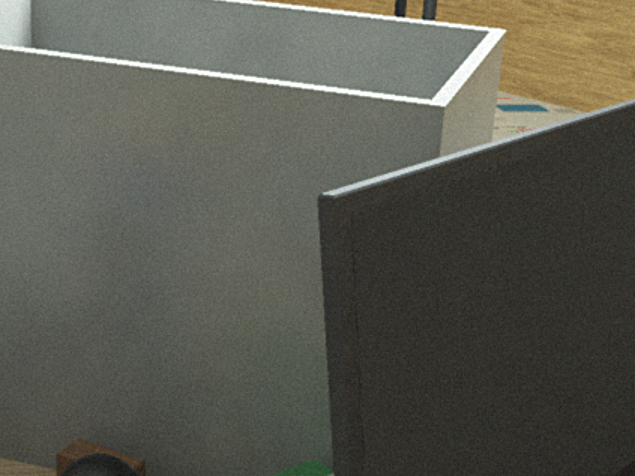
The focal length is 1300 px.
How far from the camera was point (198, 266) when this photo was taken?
2.024 feet

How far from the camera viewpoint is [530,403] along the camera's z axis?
597 mm

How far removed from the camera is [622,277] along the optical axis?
65.5 cm

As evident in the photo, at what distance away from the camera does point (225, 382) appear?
0.63 meters

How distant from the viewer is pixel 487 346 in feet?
1.84

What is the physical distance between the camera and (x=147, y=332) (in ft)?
2.08

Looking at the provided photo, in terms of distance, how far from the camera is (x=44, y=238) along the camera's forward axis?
63.4 cm

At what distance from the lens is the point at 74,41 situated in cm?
80.9
